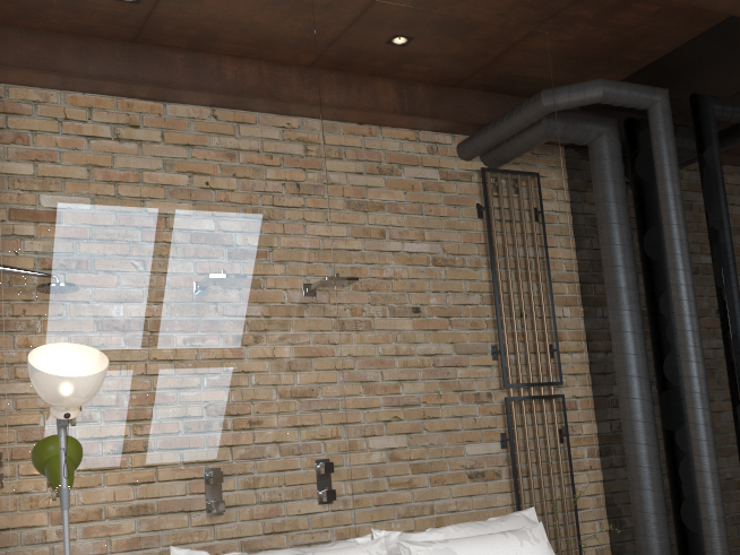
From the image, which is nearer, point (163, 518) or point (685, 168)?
point (163, 518)

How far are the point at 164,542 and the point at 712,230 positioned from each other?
11.3 ft

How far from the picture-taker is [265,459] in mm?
4309

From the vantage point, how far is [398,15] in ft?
16.9

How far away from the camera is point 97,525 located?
3952 mm

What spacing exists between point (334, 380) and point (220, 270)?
701 millimetres

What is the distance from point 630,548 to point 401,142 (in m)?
3.02

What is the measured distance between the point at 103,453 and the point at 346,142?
183 centimetres

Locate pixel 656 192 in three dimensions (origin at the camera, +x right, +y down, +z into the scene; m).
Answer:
(1.74, -0.52, 6.02)

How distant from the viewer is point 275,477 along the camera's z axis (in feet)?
14.1

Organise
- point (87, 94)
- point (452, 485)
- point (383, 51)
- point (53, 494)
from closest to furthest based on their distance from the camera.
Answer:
point (53, 494) < point (87, 94) < point (452, 485) < point (383, 51)

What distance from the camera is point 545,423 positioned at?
16.4 ft

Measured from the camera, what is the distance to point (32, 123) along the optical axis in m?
4.20

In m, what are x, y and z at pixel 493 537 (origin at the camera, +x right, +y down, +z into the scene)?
(0.52, 1.10, 4.16)

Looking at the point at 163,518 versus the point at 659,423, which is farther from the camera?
the point at 659,423

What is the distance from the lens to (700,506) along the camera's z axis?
529 cm

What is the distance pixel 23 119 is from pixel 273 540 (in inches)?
78.7

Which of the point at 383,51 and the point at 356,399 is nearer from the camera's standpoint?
the point at 356,399

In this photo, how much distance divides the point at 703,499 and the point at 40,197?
364 centimetres

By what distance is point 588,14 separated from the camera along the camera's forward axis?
5402mm

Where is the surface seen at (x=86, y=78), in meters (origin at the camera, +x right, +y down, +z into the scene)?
(-1.17, -0.82, 4.34)

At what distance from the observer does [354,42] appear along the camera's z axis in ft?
16.4

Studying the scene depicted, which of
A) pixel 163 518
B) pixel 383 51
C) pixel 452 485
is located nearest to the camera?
pixel 163 518
